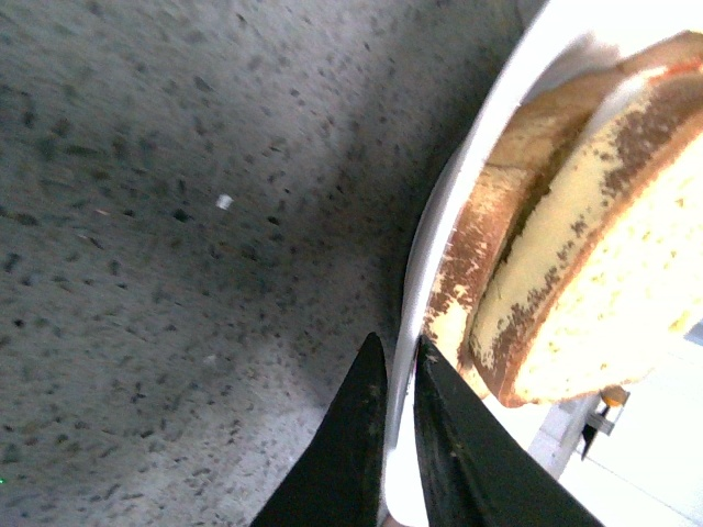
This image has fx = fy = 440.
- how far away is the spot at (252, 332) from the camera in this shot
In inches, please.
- Somewhere near 3.9 in.
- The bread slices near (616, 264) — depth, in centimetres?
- Maybe 10.4 cm.
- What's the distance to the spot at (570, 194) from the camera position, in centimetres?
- The spot at (570, 194) sits about 9.9 cm away.
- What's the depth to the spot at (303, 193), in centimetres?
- That's 9.4 cm.
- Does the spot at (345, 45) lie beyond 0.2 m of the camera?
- No.
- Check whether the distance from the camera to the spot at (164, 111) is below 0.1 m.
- Yes.
